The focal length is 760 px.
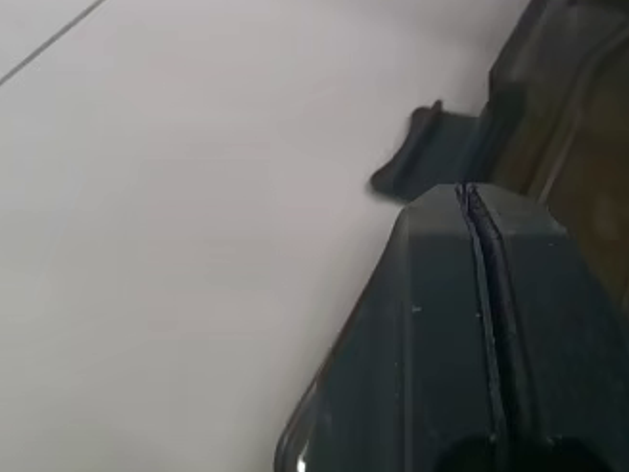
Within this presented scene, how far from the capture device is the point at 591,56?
221 millimetres

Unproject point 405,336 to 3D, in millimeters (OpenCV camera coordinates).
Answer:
(8, 8, 65)

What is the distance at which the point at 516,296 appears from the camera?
0.217 ft

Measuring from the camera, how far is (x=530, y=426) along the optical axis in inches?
2.25

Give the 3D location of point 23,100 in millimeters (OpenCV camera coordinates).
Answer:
(-98, -47, 264)

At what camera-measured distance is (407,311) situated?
0.067 metres

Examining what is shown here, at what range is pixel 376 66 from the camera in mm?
244

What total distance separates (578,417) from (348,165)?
17.0 cm

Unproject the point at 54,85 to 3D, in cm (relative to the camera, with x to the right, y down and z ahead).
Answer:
(-8.9, -5.2, 26.6)

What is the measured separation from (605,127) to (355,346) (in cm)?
16.4

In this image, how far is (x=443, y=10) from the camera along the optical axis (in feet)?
0.834

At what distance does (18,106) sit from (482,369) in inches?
9.32

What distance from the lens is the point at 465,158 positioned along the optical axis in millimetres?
210

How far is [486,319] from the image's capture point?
0.065 m

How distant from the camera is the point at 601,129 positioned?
20.5 centimetres

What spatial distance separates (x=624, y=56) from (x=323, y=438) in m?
0.196
